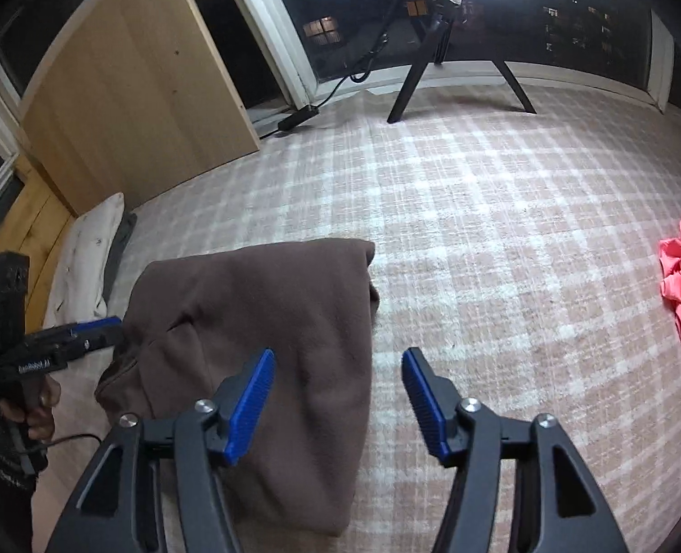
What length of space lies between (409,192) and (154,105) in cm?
39.7

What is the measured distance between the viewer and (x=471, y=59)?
0.346 meters

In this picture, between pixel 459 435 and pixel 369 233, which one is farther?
pixel 369 233

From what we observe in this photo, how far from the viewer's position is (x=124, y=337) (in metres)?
0.180

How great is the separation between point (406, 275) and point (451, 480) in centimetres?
15.6

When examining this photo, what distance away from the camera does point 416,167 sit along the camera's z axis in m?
0.270

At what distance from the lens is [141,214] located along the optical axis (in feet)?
1.362

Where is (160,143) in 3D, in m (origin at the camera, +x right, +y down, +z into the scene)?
(-0.294, -0.219, 0.343)

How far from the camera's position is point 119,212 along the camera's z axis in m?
0.348

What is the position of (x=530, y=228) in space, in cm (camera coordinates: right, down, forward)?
(17.0, -4.3, 20.0)

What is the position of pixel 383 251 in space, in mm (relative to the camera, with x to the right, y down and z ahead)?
(36, -21, 229)

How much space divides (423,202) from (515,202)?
0.301ft

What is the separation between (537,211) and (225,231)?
33.7 cm

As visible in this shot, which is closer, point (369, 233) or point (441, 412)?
point (441, 412)

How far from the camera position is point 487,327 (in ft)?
0.573

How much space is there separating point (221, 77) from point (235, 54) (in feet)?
0.469

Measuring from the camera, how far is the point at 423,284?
205 millimetres

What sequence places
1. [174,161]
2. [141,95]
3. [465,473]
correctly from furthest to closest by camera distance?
[174,161]
[141,95]
[465,473]

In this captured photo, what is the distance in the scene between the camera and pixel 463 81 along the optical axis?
1.119ft

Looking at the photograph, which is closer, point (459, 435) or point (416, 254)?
point (459, 435)

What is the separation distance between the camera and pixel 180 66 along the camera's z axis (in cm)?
25.1

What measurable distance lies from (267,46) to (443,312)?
1.435 feet

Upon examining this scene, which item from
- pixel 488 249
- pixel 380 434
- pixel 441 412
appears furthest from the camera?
pixel 488 249
